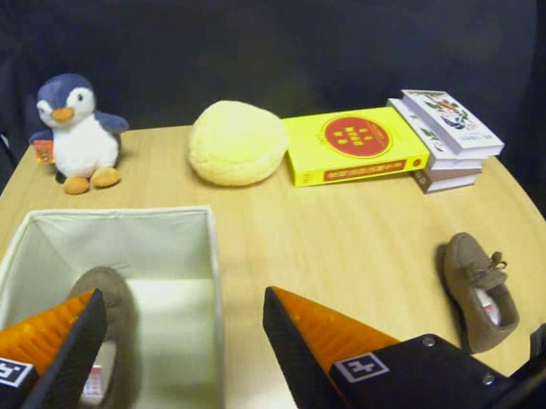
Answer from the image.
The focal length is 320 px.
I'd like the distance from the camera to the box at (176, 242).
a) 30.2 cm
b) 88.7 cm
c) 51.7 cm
a
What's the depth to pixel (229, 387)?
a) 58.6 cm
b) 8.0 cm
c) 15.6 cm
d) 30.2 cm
d
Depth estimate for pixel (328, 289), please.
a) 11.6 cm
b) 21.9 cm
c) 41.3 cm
c
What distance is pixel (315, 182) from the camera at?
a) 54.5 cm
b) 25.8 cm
a
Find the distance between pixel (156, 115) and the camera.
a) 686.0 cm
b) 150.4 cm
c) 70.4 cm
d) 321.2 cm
c
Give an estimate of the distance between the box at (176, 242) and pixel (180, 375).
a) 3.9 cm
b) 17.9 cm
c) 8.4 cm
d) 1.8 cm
b
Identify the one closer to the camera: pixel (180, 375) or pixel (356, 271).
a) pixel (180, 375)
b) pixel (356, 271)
a
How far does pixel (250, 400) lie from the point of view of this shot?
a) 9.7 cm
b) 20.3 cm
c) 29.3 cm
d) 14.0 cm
c
